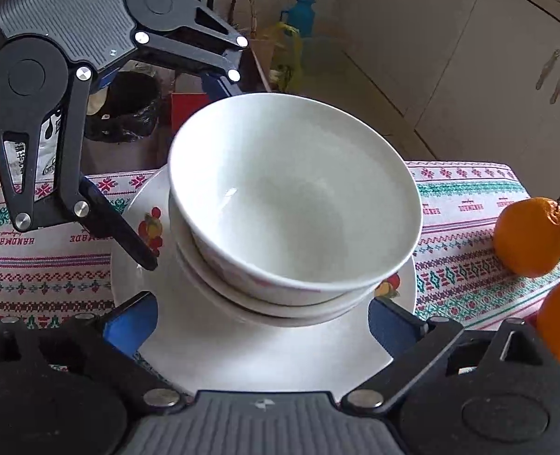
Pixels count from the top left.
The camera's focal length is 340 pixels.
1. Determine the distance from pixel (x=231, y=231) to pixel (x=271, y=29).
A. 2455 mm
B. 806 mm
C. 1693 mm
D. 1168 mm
D
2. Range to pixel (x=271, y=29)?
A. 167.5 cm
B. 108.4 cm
B
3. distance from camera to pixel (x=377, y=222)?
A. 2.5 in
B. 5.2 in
B
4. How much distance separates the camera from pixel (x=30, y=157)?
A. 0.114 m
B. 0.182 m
A
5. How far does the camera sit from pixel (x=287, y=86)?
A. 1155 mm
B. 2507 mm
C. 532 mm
A
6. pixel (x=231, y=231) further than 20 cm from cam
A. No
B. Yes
A
